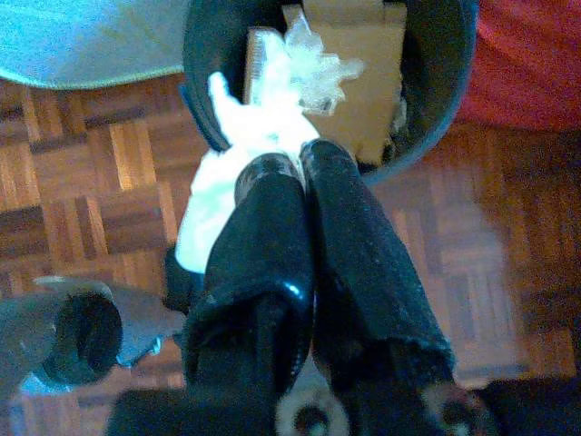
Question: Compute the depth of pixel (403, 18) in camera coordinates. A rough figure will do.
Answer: 18 in.

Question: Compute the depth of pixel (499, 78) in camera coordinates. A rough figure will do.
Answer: 19 in.

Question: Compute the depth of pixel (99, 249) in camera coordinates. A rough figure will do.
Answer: 29 in.

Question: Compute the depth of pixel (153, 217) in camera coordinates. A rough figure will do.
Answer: 28 in.

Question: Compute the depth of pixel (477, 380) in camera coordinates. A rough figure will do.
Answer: 27 in.

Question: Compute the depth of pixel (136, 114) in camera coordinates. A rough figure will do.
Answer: 28 in.

